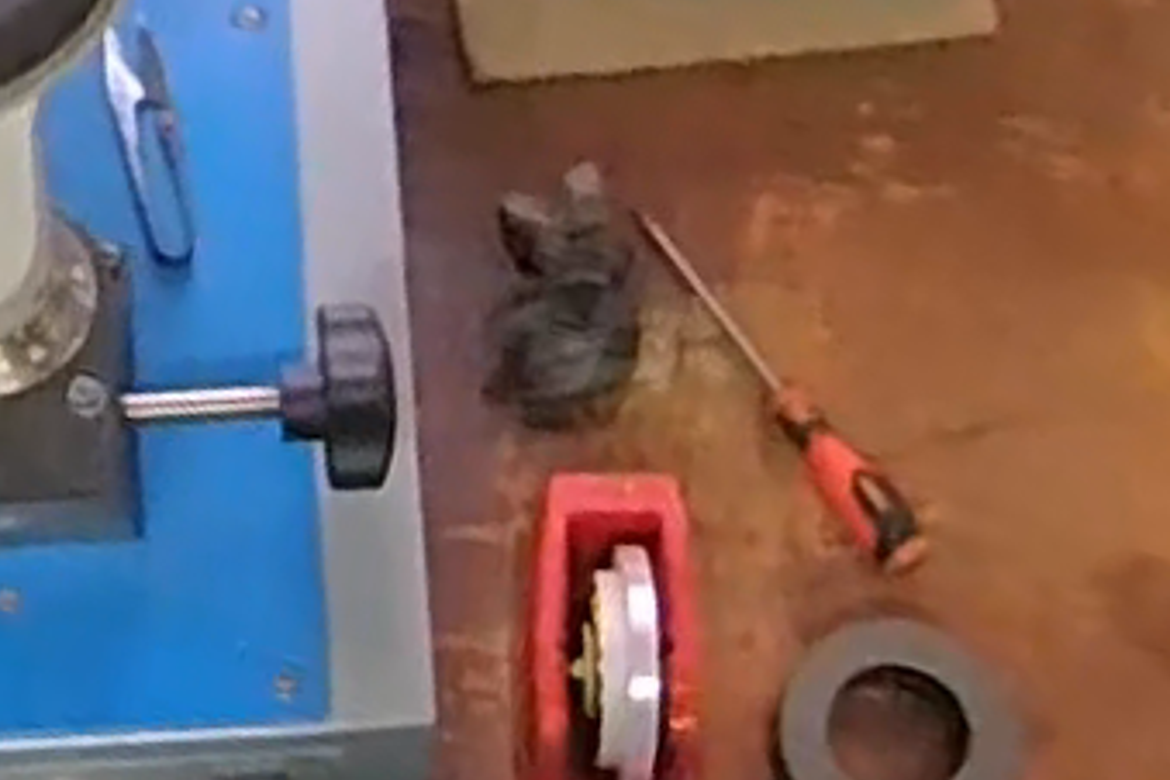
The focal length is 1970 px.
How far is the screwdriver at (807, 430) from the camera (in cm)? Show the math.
Opposite edges: (647, 214), (886, 572)
Actual span across the line of sight ≈ 20.7 cm
Span in pixels = sqrt((886 - 647)^2 + (572 - 214)^2) = 430 px
Distance from the camera = focal length * actual span / span in pixels = 1970 * 20.7 / 430 = 94.8 cm
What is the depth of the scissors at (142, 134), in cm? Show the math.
Opposite edges: (118, 27), (181, 271)
Actual span across the line of sight ≈ 9.7 cm
Span in pixels = sqrt((181 - 118)^2 + (271 - 27)^2) = 252 px
Distance from the camera = focal length * actual span / span in pixels = 1970 * 9.7 / 252 = 75.8 cm
